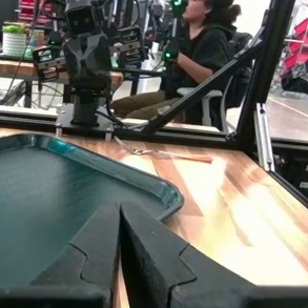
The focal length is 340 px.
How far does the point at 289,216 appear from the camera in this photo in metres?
0.545

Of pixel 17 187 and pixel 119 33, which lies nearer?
pixel 17 187

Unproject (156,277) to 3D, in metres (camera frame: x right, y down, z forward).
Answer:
(0.000, 0.025, 0.068)

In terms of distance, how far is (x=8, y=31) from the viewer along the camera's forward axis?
162.2 centimetres

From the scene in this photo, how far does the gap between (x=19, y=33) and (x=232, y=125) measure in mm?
1235

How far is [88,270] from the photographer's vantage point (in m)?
0.061

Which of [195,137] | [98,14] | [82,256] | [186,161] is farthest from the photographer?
[195,137]

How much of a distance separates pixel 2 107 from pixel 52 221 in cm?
48.8

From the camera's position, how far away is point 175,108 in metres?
0.762

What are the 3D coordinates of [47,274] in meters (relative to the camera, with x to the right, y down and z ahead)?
(-0.019, 0.022, 0.059)

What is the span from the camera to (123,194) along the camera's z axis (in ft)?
1.680

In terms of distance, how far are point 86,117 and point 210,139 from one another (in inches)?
11.18

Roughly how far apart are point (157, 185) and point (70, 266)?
467 mm

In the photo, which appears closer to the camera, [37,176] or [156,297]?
[156,297]

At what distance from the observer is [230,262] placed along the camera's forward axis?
40.7 cm

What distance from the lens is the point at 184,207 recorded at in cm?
50.9

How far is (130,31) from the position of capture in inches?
22.41

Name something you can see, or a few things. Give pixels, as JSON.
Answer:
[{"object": "seated person", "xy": [199, 40]}]
